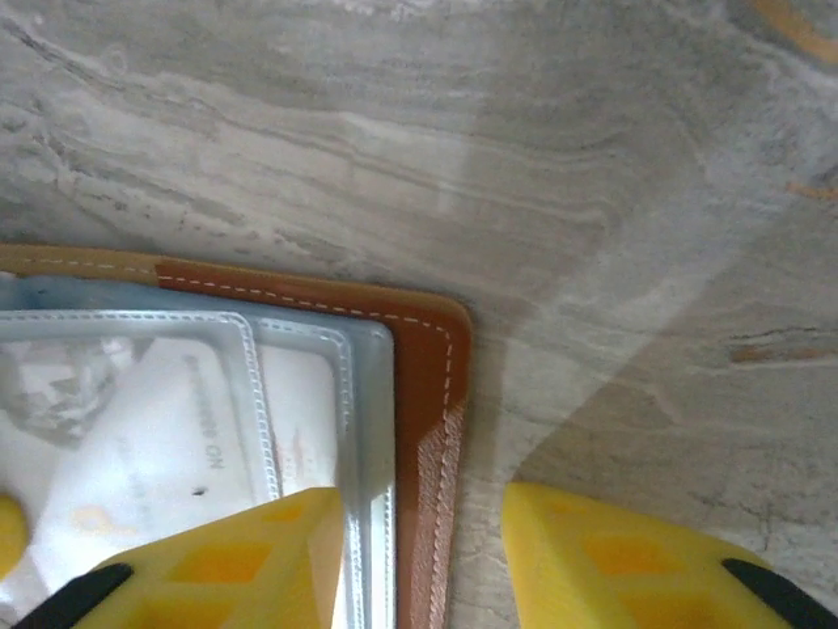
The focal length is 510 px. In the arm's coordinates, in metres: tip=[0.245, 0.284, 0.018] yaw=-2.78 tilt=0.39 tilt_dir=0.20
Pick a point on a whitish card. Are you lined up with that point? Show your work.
Whitish card: pixel (185, 434)
Where the gripper would land: (427, 506)
Offset right in the image ~ -0.043 m
Offset up in the image ~ 0.013 m
Image right, in the arm's axes = (cos(yaw), sin(yaw)) = (cos(-2.78), sin(-2.78)) = (-0.935, -0.354)
Image up, in the arm's axes = (-sin(yaw), cos(yaw)) = (0.354, -0.935)
Move = offset right * image right + offset up * image up = -0.043 * (-0.935, -0.354) + 0.013 * (0.354, -0.935) = (0.045, 0.003) m
Target = tip + move = (0.245, 0.284) + (0.045, 0.003) = (0.290, 0.287) m
Length of the move = sqrt(0.045**2 + 0.003**2) = 0.045 m
Lined up (within 0.02 m)? 0.045 >= 0.02, so no
